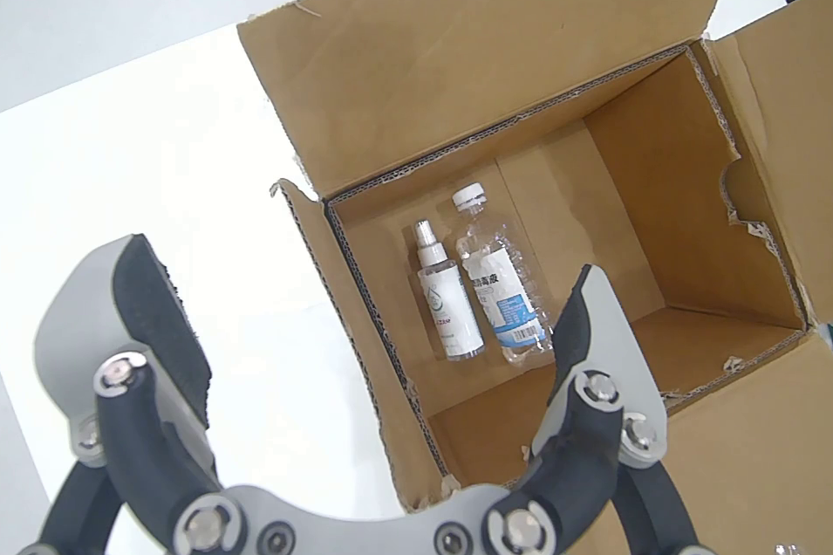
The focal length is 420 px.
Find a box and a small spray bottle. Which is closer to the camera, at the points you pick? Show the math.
Box: pixel (537, 58), depth ≈ 25.4 cm
Small spray bottle: pixel (448, 301), depth ≈ 39.9 cm
Comparison: 25.4 < 39.9
Answer: box
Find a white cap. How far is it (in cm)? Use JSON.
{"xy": [472, 195], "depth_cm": 40.2}
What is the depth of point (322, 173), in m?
0.264
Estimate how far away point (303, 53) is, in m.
0.203
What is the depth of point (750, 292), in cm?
32.9
